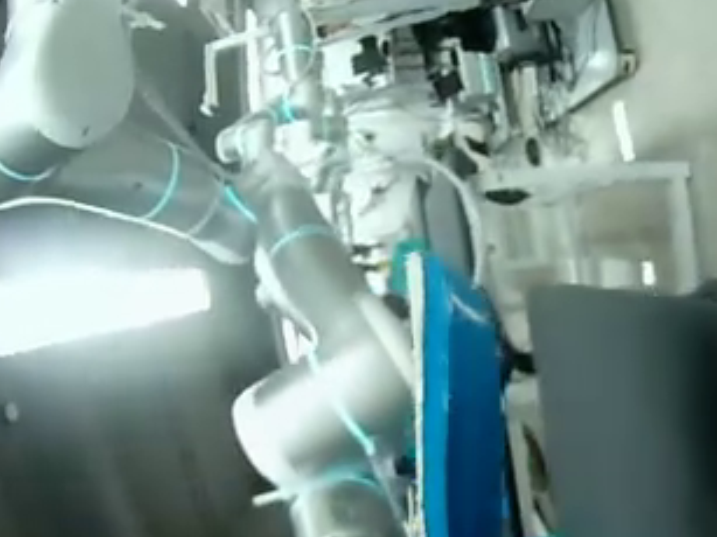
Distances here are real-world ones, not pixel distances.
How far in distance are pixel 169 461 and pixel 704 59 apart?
4.213 meters

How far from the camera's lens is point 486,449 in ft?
0.250

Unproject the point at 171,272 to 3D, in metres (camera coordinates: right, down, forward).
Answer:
(-1.251, -0.027, 3.156)

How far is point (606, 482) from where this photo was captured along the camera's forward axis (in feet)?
1.433

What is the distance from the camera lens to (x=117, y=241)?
3372 millimetres

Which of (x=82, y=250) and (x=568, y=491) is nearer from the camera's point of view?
(x=568, y=491)

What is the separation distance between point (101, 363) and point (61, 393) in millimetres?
466

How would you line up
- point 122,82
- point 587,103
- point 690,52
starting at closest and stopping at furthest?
point 122,82 < point 690,52 < point 587,103

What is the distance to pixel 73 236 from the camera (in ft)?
9.519

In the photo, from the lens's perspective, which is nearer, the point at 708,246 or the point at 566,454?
the point at 566,454

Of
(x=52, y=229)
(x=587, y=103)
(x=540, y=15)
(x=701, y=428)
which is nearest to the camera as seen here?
(x=701, y=428)

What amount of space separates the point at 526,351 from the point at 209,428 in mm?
3834

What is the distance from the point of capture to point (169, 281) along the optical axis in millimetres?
3118

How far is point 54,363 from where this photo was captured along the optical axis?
8.949 feet

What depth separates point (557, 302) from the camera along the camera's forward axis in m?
0.558

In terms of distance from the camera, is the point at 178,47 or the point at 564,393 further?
the point at 178,47

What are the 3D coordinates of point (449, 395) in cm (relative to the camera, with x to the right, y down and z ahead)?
(1.4, 2.0, 7.5)

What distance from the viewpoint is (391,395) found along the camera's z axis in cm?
39.8

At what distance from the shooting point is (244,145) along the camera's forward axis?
1370mm

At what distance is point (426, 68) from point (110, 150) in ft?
12.054

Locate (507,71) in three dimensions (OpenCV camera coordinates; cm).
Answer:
(88.6, -132.3, 294.7)

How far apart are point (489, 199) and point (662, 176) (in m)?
0.550

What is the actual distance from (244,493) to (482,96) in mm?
4256
